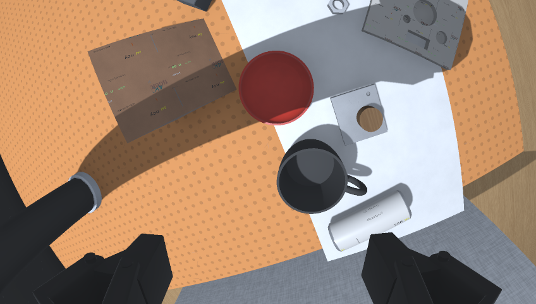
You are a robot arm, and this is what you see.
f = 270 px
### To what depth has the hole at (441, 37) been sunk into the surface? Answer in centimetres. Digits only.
0.7

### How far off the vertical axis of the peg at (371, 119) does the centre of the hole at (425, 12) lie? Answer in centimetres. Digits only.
18.8

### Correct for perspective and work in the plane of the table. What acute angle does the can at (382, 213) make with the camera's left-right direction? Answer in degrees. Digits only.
30

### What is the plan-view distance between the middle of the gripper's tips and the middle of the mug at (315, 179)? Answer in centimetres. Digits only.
7.9

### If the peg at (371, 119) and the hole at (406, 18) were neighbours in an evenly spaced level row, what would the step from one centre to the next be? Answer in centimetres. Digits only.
16.2

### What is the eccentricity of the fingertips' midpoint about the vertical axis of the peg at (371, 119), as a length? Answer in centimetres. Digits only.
11.6

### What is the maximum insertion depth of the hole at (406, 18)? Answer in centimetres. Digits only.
1.2

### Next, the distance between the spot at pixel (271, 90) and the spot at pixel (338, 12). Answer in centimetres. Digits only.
15.2

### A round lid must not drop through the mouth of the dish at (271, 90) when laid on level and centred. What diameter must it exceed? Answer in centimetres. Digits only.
10.2

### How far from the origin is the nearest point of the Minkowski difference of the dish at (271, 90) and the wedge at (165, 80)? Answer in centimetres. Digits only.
1.5

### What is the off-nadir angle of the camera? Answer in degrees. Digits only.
18

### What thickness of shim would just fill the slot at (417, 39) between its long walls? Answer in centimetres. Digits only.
1.7

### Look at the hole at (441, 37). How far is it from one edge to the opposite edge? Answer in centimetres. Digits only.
2.1

